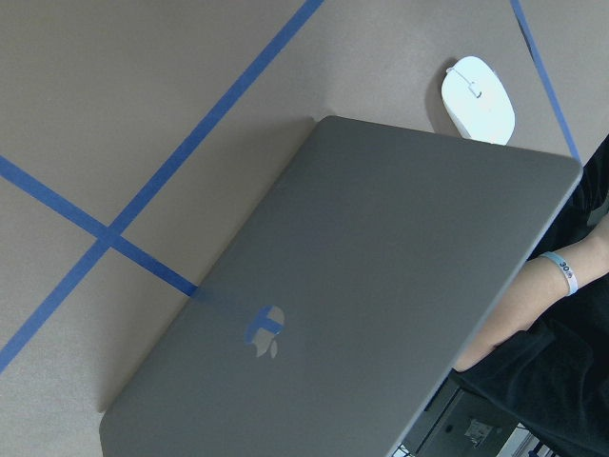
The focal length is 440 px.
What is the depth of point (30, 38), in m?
0.253
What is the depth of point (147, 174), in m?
0.308
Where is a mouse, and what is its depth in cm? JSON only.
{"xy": [474, 95], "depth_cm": 40.8}
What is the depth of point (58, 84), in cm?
26.7
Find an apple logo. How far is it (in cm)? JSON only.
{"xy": [265, 327], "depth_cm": 27.1}
